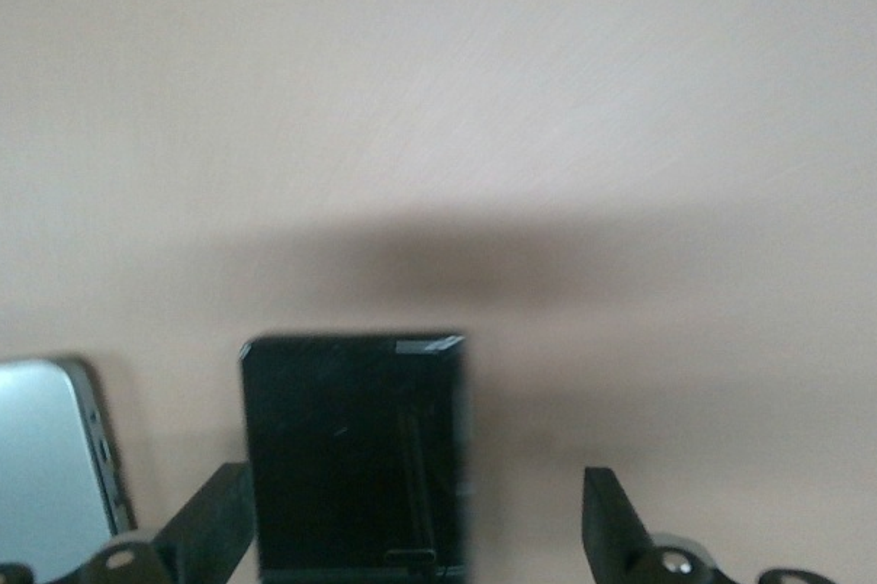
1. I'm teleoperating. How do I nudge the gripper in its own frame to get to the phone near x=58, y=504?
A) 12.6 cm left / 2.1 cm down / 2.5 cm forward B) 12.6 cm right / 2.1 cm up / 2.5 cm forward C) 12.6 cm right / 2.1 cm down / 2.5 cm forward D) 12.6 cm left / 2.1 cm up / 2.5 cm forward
A) 12.6 cm left / 2.1 cm down / 2.5 cm forward
